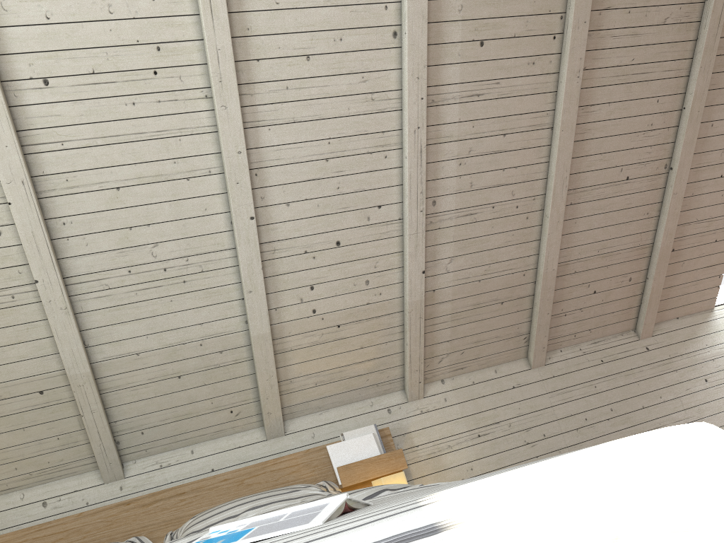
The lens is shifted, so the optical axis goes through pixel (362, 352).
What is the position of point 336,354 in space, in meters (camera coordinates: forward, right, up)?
(2.39, -0.10, -0.01)

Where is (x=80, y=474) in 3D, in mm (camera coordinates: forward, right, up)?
(2227, -1009, -439)

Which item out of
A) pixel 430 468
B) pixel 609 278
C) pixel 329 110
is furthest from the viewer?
pixel 609 278

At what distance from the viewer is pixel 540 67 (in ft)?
7.00

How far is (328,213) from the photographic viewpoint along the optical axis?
2103mm

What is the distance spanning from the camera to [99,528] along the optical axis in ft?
6.88

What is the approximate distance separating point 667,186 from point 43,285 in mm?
2386

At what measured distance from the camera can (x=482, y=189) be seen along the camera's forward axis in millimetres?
2278

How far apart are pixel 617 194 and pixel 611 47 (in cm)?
57

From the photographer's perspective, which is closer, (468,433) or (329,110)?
(329,110)

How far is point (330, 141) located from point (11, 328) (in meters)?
1.15

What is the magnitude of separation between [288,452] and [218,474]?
272 millimetres

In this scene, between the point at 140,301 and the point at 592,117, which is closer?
the point at 140,301

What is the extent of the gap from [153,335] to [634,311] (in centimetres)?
212

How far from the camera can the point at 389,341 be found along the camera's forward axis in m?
2.45

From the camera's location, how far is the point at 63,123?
5.56ft

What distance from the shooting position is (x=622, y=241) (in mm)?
2652

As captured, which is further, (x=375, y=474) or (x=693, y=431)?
(x=375, y=474)

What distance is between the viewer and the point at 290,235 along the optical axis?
82.3 inches

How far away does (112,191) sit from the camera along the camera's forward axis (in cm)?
182

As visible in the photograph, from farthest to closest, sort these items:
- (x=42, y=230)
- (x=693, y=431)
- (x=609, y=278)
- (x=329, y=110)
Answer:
(x=609, y=278), (x=329, y=110), (x=42, y=230), (x=693, y=431)

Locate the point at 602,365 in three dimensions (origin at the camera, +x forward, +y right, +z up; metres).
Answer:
(2.85, 1.10, -0.06)

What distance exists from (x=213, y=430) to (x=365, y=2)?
5.02 ft
